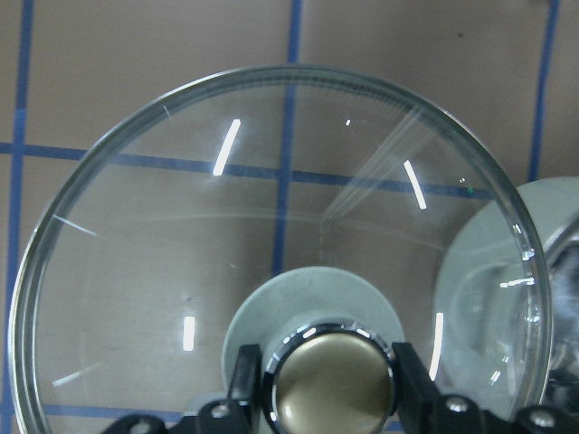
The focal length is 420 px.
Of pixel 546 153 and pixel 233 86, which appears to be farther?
pixel 546 153

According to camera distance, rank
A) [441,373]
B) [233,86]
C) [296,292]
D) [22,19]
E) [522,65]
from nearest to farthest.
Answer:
[296,292]
[233,86]
[441,373]
[22,19]
[522,65]

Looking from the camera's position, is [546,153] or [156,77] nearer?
[156,77]

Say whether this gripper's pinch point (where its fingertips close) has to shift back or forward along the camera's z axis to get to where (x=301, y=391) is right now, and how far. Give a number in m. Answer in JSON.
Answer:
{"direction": "back", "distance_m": 0.027}

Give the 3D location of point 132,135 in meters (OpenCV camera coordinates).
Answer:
(-0.074, -0.037, 0.191)

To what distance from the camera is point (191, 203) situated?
381mm

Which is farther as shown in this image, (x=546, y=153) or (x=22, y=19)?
(x=546, y=153)

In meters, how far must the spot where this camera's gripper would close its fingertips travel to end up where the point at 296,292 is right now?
0.031

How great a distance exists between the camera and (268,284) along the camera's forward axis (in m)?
0.170

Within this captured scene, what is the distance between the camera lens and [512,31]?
1.314 feet

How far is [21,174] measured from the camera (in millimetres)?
371

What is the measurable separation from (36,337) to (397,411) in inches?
6.14

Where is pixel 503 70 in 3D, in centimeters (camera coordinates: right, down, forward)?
(20.2, -14.1, 40.2)

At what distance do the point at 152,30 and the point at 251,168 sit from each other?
15.1 cm

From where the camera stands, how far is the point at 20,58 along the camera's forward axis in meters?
0.365

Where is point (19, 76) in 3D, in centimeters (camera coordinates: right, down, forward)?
(-24.1, -12.3, 36.6)

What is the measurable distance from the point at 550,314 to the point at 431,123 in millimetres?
114

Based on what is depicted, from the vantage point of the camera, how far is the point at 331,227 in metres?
0.397

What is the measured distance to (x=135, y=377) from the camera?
1.279 feet

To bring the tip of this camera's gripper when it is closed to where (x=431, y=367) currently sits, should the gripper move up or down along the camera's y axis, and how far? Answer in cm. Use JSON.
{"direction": "down", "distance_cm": 5.1}

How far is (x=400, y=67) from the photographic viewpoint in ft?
1.292

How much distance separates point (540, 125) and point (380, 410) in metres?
0.379

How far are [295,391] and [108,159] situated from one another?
0.131 m

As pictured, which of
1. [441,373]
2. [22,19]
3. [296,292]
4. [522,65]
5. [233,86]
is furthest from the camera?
[522,65]

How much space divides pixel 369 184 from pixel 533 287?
20.2 centimetres

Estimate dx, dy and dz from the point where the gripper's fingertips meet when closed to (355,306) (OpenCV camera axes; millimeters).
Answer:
(13, -22, 8)

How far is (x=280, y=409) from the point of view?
13.3 cm
